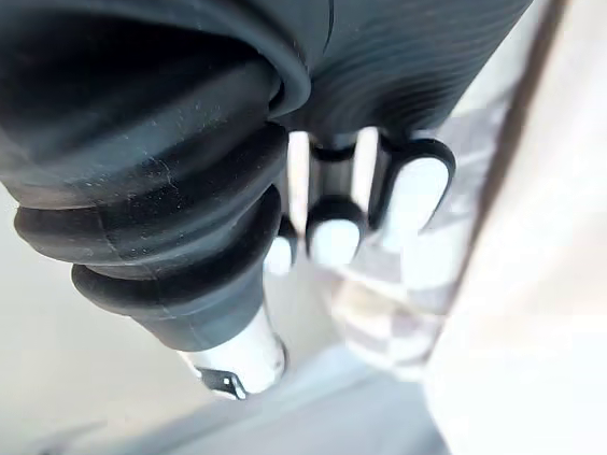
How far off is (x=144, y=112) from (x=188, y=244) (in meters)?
0.024

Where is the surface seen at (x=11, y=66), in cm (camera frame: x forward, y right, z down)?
(5.6, -5.1, -2.8)

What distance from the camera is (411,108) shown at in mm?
89

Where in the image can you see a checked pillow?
(384, 295)

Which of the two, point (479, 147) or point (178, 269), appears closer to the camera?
point (178, 269)

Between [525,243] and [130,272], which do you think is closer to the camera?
[130,272]

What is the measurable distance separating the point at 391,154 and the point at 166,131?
6.4 cm

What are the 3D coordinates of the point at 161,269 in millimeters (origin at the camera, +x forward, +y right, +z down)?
(70, -31, 9)

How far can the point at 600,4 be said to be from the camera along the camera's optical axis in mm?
144

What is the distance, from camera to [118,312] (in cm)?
8.2

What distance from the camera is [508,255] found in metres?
0.246

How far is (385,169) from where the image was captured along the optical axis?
0.099 m

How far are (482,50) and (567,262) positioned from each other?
0.192 m

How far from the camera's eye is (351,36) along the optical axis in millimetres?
77

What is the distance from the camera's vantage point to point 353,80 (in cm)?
8.2

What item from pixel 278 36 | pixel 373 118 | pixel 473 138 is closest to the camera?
pixel 278 36

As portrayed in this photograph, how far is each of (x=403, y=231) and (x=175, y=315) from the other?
77 millimetres

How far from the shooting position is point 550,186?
22.0 centimetres
